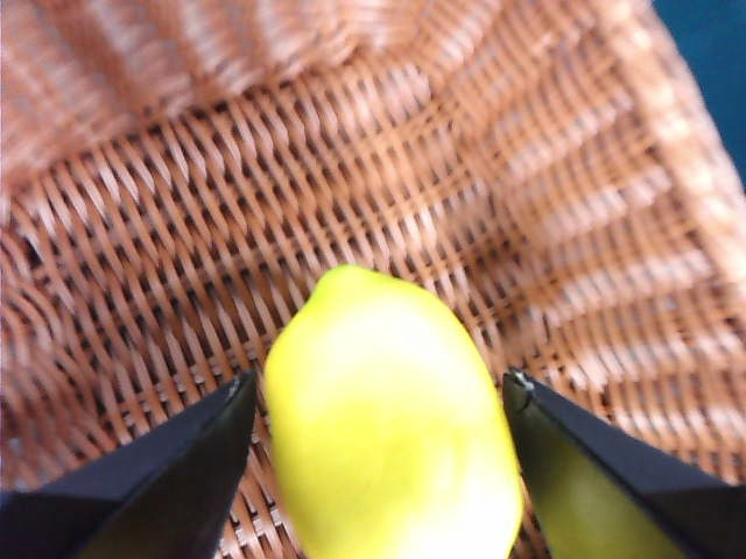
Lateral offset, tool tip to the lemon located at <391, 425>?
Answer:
right 0.002 m
